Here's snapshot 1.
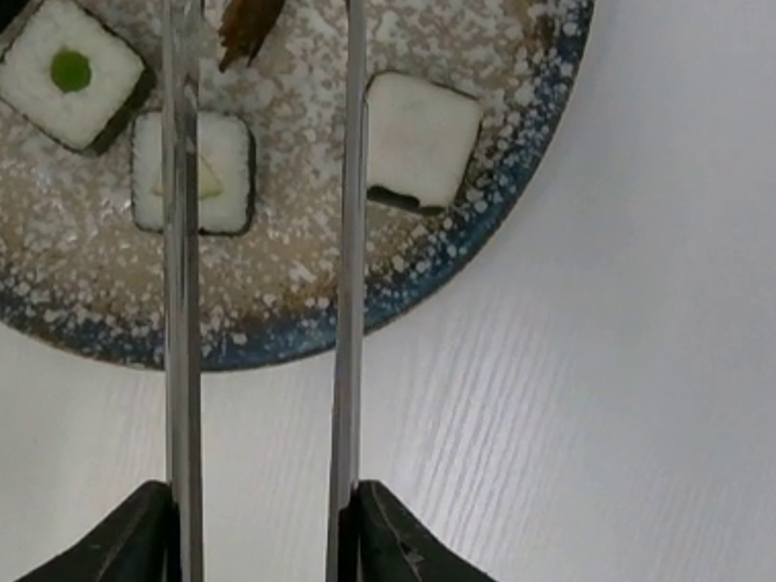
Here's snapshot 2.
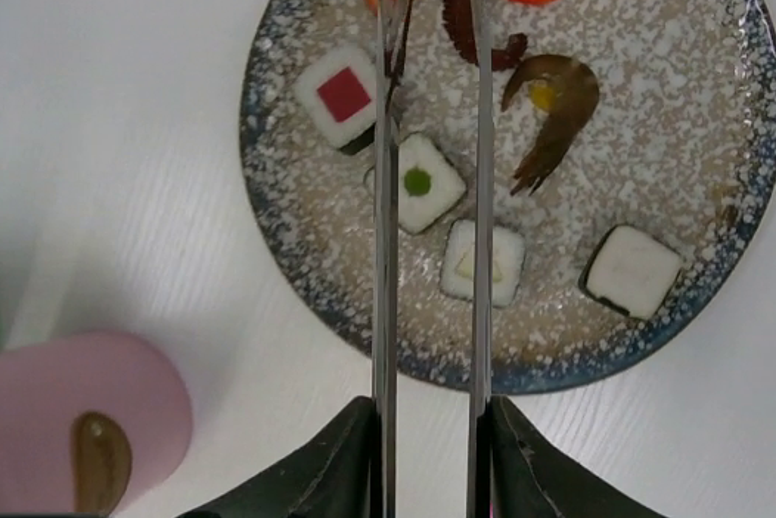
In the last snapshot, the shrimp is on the right.
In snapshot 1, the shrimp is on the left.
